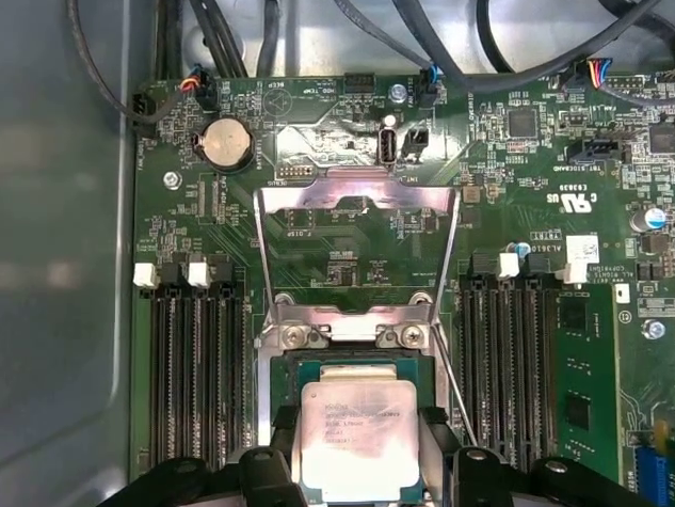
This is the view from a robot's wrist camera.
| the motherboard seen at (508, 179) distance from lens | 17.4 cm. |
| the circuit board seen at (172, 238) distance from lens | 17.4 cm. |
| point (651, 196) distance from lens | 17.3 cm. |
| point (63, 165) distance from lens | 13.4 cm. |
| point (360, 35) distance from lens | 19.4 cm. |
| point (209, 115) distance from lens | 17.8 cm. |
